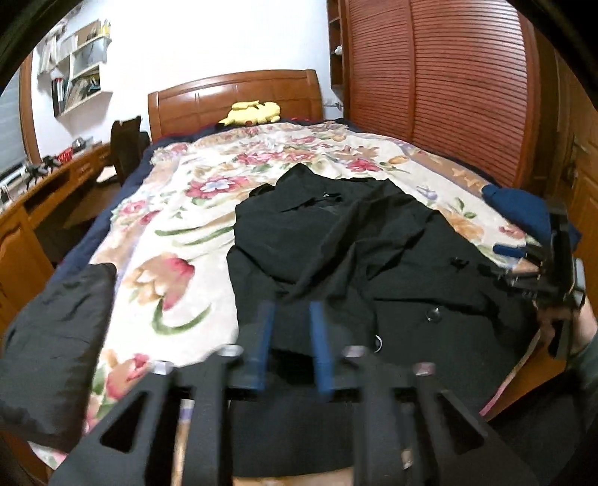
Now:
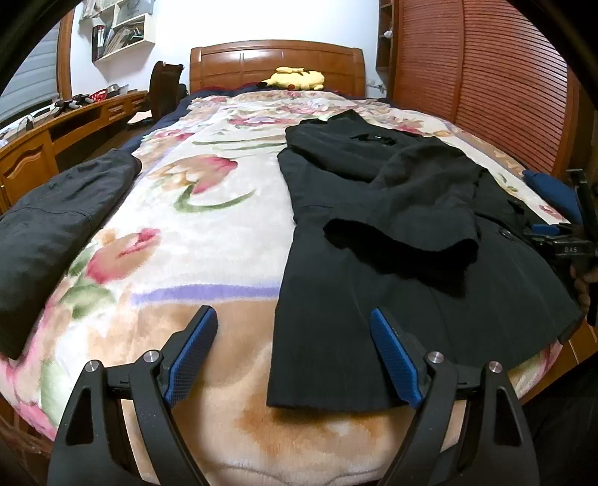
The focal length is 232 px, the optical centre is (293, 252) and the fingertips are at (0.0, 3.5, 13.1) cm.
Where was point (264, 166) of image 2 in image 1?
[216, 271]
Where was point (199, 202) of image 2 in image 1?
[170, 321]
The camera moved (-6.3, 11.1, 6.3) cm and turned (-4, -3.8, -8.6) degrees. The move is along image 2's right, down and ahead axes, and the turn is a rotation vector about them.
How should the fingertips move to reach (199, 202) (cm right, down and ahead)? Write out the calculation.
Same point in image 1: (170, 321)
Lens distortion: too large to triangulate
Estimated depth ≈ 23.8 cm
Right of the camera ≈ -10.5 cm
Down from the camera ≈ -5.6 cm
Offset = (right, down, depth) - fingertips = (-10.5, -5.6, 23.8) - (0.0, 3.5, 13.1) = (-10.5, -9.1, 10.7) cm
Would the fingertips close on that exact spot? no
